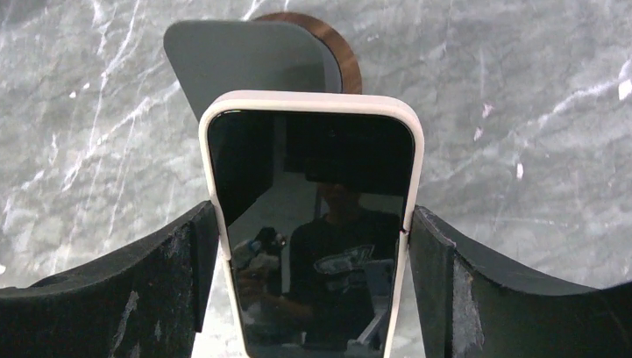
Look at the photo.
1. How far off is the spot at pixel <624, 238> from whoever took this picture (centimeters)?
The camera is 20.5 cm from the spot at pixel <624, 238>.
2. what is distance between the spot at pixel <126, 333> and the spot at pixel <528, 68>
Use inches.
The distance is about 9.1 in.
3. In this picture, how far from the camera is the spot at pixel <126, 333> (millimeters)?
Depth: 79 mm.
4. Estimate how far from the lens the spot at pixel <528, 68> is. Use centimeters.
Looks like 21.4 cm.
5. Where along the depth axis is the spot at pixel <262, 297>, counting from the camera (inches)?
Maybe 6.7 in.
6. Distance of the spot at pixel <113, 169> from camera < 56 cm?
Yes
